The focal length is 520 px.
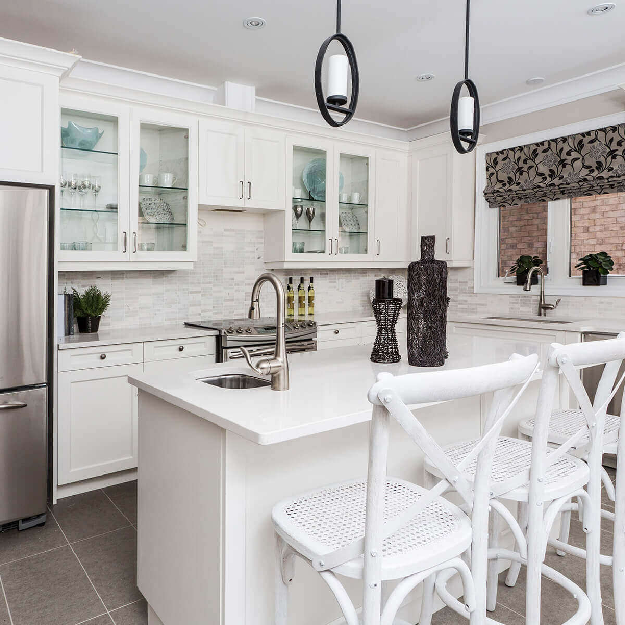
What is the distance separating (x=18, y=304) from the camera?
2.48m

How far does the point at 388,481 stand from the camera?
1479 mm

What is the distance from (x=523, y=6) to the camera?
2781mm

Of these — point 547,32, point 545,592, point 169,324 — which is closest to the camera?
point 545,592

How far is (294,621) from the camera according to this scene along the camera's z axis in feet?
5.20

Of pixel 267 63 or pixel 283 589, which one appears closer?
pixel 283 589

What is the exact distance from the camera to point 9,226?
96.0 inches

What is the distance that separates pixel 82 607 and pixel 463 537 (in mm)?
1550

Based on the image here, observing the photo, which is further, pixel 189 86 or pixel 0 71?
pixel 189 86

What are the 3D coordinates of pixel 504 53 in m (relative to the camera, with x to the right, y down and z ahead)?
(1.23, -1.65, 3.35)

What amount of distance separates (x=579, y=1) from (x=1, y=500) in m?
3.82

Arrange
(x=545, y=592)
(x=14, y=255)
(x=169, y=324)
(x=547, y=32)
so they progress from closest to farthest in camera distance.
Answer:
(x=545, y=592)
(x=14, y=255)
(x=547, y=32)
(x=169, y=324)

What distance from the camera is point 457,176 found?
174 inches

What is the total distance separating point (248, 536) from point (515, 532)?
2.61 feet

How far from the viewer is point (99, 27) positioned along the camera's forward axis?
299cm

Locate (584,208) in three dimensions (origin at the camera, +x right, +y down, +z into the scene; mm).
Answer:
(2030, -775, 3914)

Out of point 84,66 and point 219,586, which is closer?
point 219,586

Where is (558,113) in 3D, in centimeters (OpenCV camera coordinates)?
(185, -150, 395)

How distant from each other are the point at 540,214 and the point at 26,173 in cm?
361

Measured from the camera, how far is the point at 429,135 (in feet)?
15.9

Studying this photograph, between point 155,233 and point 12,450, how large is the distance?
5.06 feet

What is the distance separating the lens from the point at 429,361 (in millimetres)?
2018

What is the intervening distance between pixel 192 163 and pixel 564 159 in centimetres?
269
